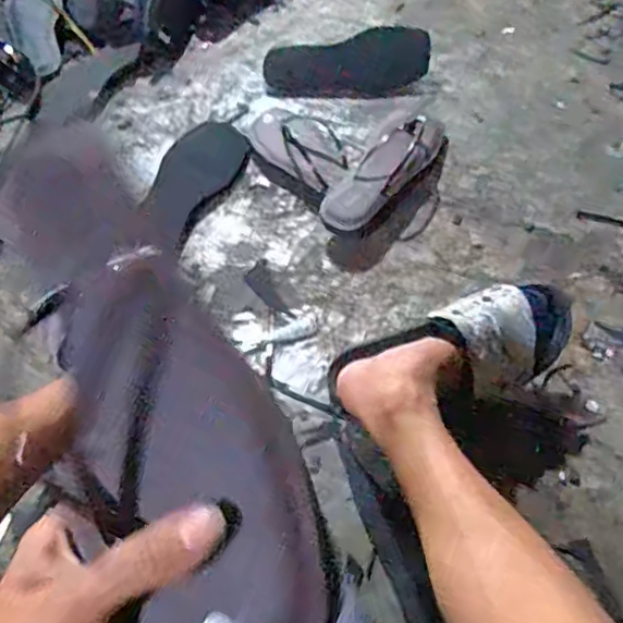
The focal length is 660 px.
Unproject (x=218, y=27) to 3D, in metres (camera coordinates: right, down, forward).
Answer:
(-0.161, -0.492, 1.147)

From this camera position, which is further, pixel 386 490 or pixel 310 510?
pixel 386 490

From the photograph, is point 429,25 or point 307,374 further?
point 429,25

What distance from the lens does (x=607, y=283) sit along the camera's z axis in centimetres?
79.1

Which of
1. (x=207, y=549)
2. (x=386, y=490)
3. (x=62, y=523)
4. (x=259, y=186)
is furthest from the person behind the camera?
(x=259, y=186)

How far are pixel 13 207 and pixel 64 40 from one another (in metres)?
0.374

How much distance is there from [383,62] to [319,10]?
0.236 meters

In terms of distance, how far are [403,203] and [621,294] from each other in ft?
0.952

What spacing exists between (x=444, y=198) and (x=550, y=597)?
57.2 cm

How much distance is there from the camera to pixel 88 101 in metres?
1.048

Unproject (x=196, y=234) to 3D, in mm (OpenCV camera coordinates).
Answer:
(-154, -103, 890)

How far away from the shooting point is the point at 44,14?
1.128m

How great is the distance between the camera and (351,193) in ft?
2.857

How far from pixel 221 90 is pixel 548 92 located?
0.513m

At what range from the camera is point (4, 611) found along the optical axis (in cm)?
25.2

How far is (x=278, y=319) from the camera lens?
805 mm

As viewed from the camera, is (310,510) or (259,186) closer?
(310,510)

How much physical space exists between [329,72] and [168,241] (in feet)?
1.345

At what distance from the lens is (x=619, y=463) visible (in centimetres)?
65.6

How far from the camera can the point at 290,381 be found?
74.3 cm

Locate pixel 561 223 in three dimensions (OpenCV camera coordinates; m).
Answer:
(0.322, -0.113, 0.852)

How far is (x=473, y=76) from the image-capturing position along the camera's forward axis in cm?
105.1

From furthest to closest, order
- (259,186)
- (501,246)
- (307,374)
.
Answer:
(259,186), (501,246), (307,374)
